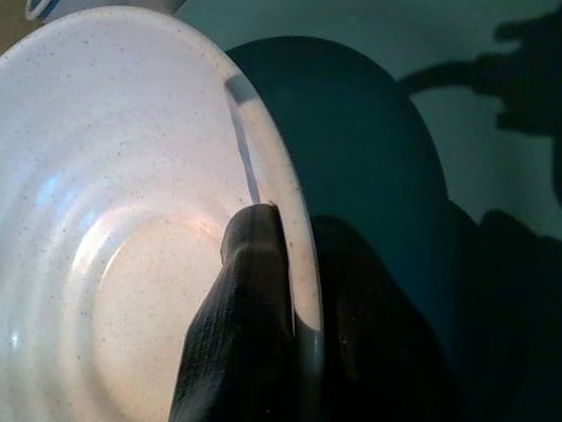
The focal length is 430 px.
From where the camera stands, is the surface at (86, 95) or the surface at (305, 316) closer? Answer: the surface at (305, 316)
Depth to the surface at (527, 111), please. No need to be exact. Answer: 10 centimeters
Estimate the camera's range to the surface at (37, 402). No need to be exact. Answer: 15 centimeters
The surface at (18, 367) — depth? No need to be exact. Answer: 15 centimeters
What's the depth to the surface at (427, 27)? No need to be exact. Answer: 12 centimeters
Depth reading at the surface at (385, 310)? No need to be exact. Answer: 6 centimeters
